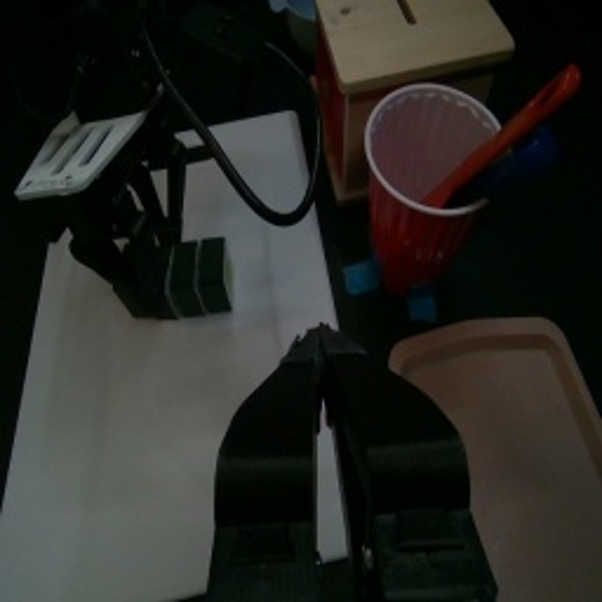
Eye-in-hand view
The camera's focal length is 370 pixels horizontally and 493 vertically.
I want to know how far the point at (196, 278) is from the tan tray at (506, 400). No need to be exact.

about 269 mm

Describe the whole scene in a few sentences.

A dimly lit dark surface holds a white board, a pinkish-tan tray, a red cup with a red and a blue item in it, and a wooden box with a slot in its top. A black gripper reaches in from the bottom, and another black mechanical device at the upper left is next to some dark green blocks. A black cable curves over the white board.

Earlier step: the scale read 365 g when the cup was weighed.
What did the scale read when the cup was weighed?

The scale read 365 g.

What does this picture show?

It shows a robot gripper's view of a dim workspace with a white board, a tray, a cup, a wooden box and another black mechanical device.

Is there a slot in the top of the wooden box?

Yes, the wooden box has a slot in its top.

